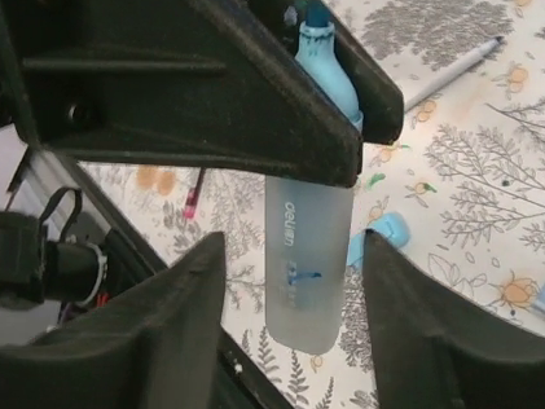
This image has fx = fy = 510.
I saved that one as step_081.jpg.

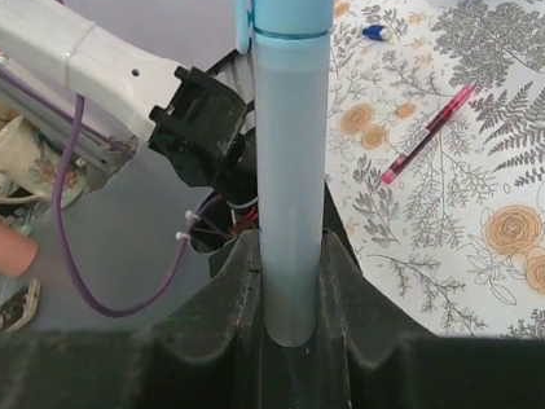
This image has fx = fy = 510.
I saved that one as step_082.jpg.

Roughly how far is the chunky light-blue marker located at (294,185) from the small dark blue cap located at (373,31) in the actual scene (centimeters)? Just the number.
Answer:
51.2
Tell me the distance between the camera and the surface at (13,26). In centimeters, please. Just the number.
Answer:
40.1
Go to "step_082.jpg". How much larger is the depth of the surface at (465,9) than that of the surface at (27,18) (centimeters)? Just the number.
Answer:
9.7
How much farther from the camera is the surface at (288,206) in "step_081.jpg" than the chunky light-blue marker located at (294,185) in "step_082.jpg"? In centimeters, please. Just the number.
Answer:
2.4
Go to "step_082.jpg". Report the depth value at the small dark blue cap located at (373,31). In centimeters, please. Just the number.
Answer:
56.5
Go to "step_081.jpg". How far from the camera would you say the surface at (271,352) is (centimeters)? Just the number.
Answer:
39.0
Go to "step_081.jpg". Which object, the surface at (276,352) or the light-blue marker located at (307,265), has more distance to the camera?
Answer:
surface at (276,352)
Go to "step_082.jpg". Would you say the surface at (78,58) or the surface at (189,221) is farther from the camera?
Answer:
surface at (189,221)
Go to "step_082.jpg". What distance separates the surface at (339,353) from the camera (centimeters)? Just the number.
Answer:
6.7
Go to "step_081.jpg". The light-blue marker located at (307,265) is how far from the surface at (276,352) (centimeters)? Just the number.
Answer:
26.8
